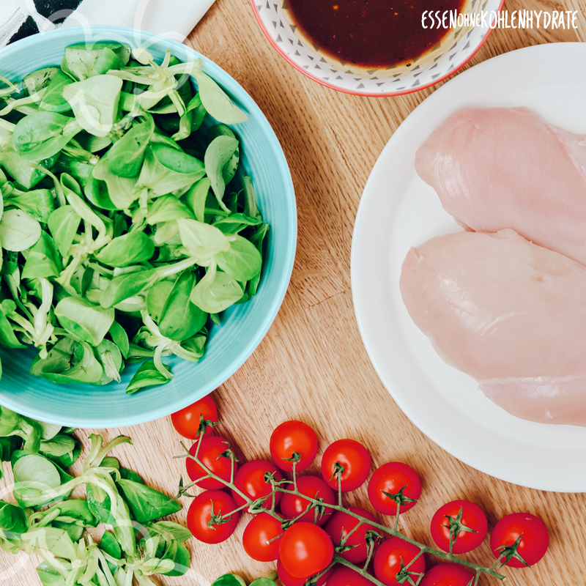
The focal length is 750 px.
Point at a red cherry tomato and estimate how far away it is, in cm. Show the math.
Position in the image: (527, 542)
Endpoints: (490, 536), (549, 540)
Span in pixels = sqrt((549 - 490)**2 + (540 - 536)**2) = 59 px
Real span ~ 2.9 cm
Depth = focal length * real span / span in pixels = 750 * 2.9 / 59 = 36.9 cm
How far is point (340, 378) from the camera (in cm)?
39.2
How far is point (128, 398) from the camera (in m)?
0.36
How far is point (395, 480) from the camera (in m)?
0.38
